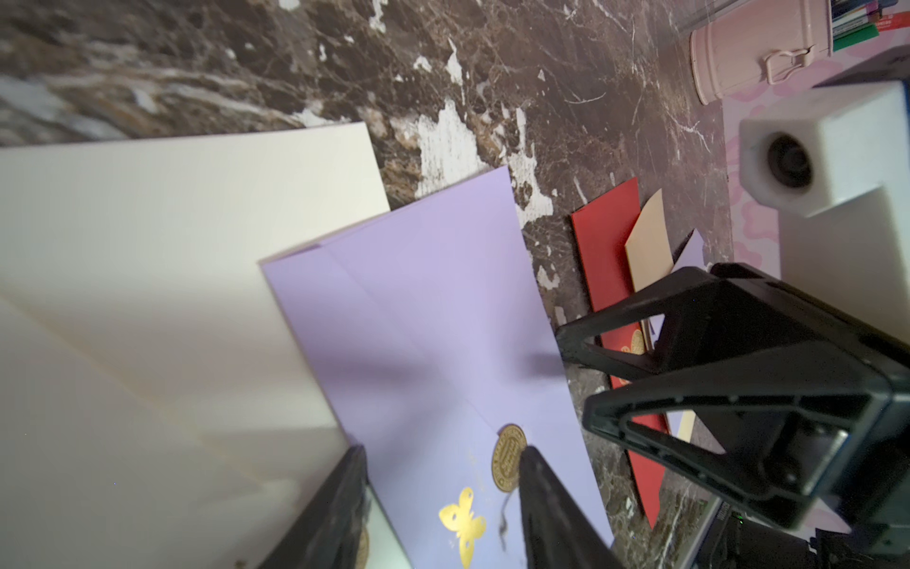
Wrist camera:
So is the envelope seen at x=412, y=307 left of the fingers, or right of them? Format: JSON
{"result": "left"}
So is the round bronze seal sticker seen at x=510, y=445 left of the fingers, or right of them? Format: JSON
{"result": "right"}
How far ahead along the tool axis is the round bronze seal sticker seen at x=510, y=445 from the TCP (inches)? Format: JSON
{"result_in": 1.4}
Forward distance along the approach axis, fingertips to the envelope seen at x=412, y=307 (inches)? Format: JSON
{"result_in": 1.4}
